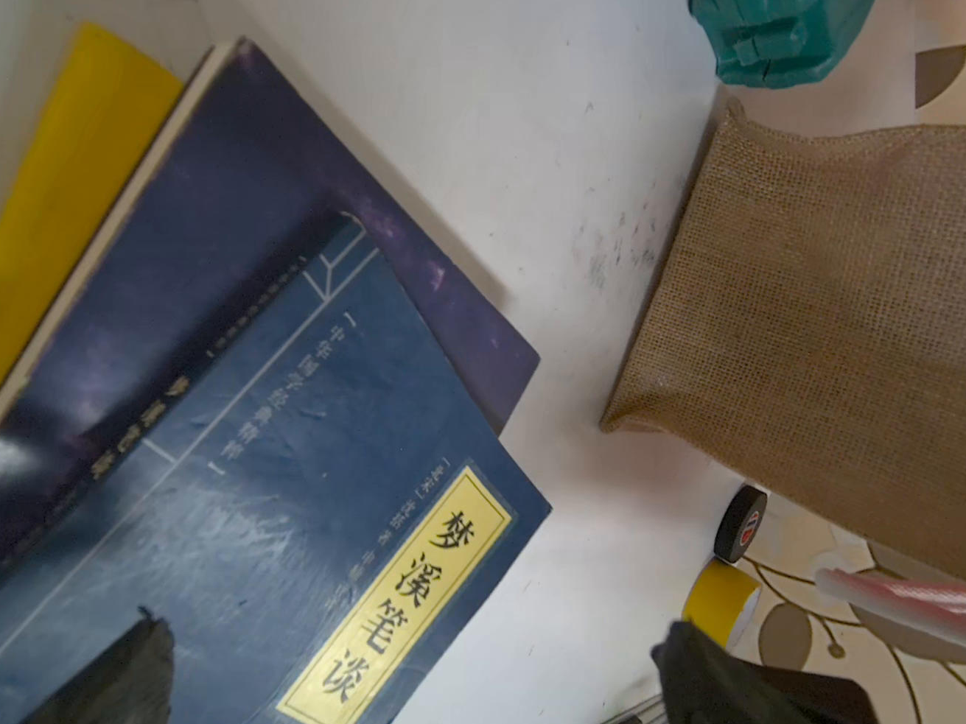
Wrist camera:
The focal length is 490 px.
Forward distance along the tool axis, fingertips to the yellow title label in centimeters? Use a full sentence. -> The gripper's remaining advance to be level with the yellow title label is 5.1 cm.
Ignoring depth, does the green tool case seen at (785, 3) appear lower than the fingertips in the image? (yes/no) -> No.
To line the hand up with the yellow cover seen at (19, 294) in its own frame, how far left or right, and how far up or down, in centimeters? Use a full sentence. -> The in-plane displacement from the gripper axis to the yellow cover seen at (19, 294) amounts to 8.5 cm to the left and 5.4 cm up.
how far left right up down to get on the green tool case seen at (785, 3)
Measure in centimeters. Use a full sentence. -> The horizontal and vertical correction to target the green tool case is 15.4 cm to the right and 12.3 cm up.
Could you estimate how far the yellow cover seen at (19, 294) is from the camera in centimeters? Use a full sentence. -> The yellow cover appears at a camera distance of 10.5 cm.
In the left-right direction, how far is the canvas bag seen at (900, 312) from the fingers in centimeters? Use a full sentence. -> To line the gripper up with the canvas bag, it needs to move 23.0 cm to the right.
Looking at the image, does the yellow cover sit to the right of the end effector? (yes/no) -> No
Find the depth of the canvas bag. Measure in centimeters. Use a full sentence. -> The canvas bag lies at roughly 23.4 cm from the camera.
